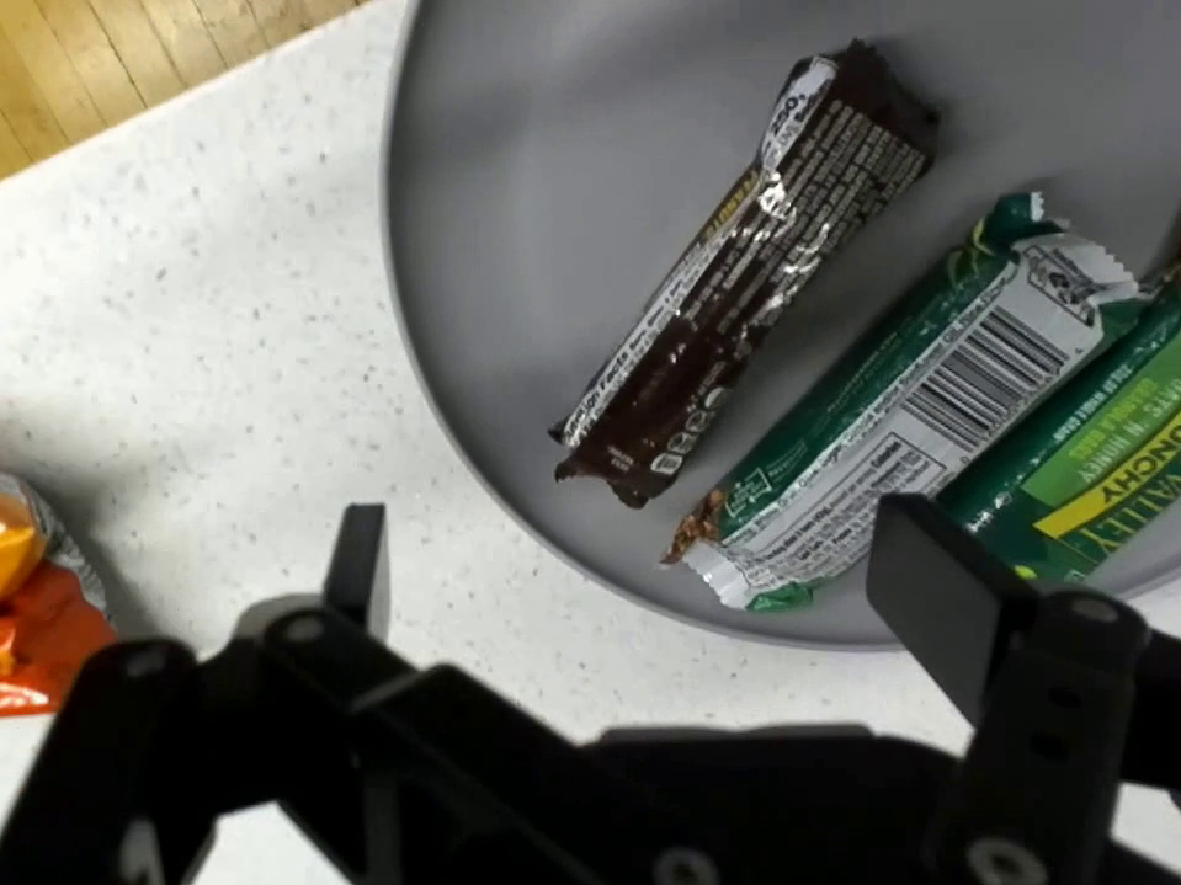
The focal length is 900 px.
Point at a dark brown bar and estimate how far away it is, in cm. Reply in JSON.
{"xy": [761, 271], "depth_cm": 20.8}
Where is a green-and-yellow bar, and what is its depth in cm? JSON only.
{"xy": [1118, 457], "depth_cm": 22.8}
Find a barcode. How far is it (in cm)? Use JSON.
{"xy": [993, 377], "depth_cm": 21.5}
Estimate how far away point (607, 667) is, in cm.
31.3
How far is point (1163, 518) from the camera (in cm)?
25.3
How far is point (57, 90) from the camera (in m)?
1.110
